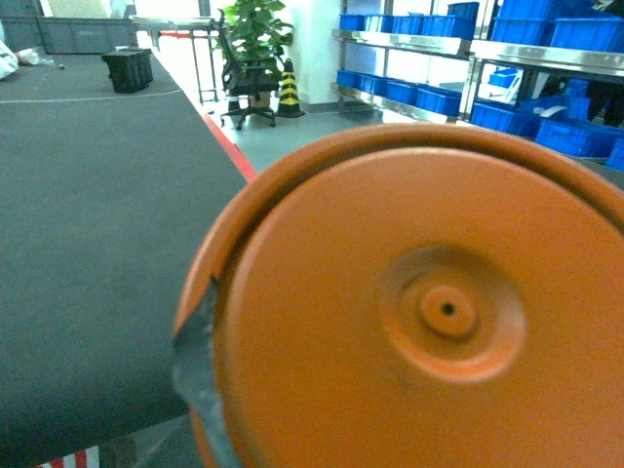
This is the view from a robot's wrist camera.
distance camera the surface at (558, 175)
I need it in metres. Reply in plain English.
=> Estimated at 0.089 metres.
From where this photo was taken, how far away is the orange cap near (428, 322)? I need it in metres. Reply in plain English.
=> Estimated at 0.085 metres.
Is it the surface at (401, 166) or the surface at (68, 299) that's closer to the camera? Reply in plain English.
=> The surface at (401, 166), it seems.
